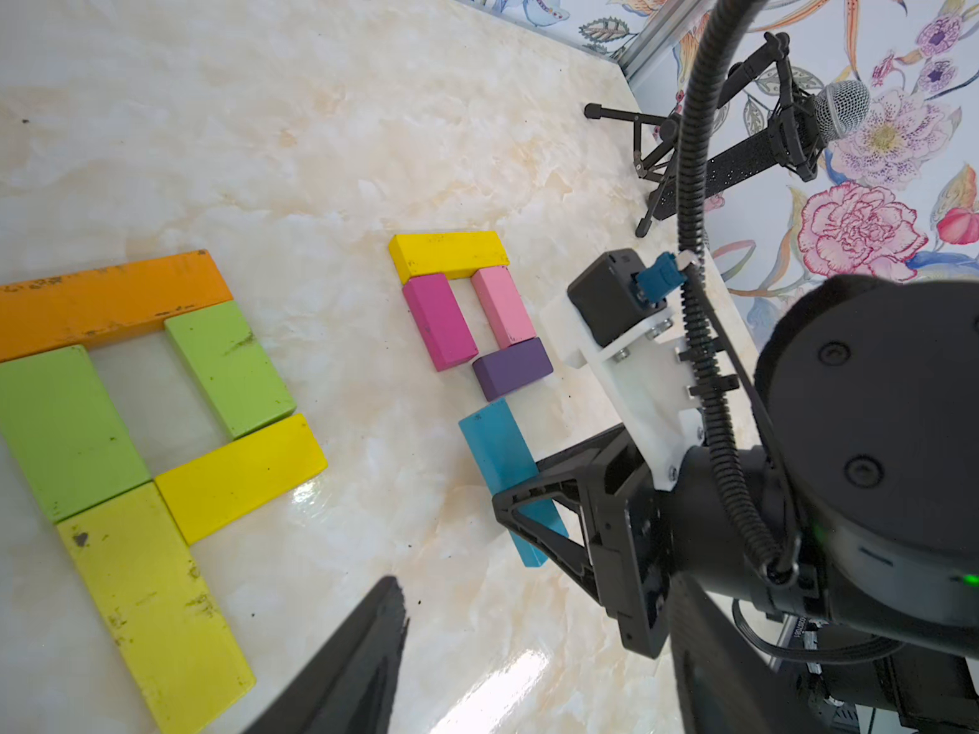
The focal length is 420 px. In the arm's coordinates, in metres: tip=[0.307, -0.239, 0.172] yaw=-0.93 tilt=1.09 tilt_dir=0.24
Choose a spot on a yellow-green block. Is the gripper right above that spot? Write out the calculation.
Yellow-green block: pixel (147, 608)
Spot straight below the gripper: (347, 600)
Gap right in the image ≈ -0.075 m
Gap up in the image ≈ -0.002 m
Image right, in the arm's axes = (cos(yaw), sin(yaw)) = (cos(-0.93), sin(-0.93)) = (0.598, -0.802)
Image up, in the arm's axes = (-sin(yaw), cos(yaw)) = (0.802, 0.598)
Move = gap right * image right + gap up * image up = -0.075 * (0.598, -0.802) + (-0.002) * (0.802, 0.598) = (-0.046, 0.059) m
Goal = tip + move = (0.307, -0.239) + (-0.046, 0.059) = (0.261, -0.180) m
Length of the move = sqrt((-0.046)^2 + 0.059^2) = 0.075 m
Lined up (within 0.02 m)? 0.075 >= 0.02, so no
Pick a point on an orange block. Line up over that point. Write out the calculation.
Orange block: pixel (76, 309)
Spot straight below the gripper: (347, 600)
Gap right in the image ≈ -0.132 m
Gap up in the image ≈ 0.100 m
Image right, in the arm's axes = (cos(yaw), sin(yaw)) = (cos(-0.93), sin(-0.93)) = (0.598, -0.802)
Image up, in the arm's axes = (-sin(yaw), cos(yaw)) = (0.802, 0.598)
Move = gap right * image right + gap up * image up = -0.132 * (0.598, -0.802) + 0.100 * (0.802, 0.598) = (0.001, 0.166) m
Goal = tip + move = (0.307, -0.239) + (0.001, 0.166) = (0.308, -0.073) m
Length of the move = sqrt(0.001^2 + 0.166^2) = 0.166 m
Lined up before moving (within 0.02 m)? 0.166 >= 0.02, so no
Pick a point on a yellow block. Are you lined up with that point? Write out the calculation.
Yellow block: pixel (449, 253)
Spot straight below the gripper: (347, 600)
Gap right in the image ≈ 0.024 m
Gap up in the image ≈ 0.208 m
Image right, in the arm's axes = (cos(yaw), sin(yaw)) = (cos(-0.93), sin(-0.93)) = (0.598, -0.802)
Image up, in the arm's axes = (-sin(yaw), cos(yaw)) = (0.802, 0.598)
Move = gap right * image right + gap up * image up = 0.024 * (0.598, -0.802) + 0.208 * (0.802, 0.598) = (0.181, 0.105) m
Goal = tip + move = (0.307, -0.239) + (0.181, 0.105) = (0.488, -0.134) m
Length of the move = sqrt(0.181^2 + 0.105^2) = 0.209 m
Lined up (within 0.02 m)? 0.209 >= 0.02, so no
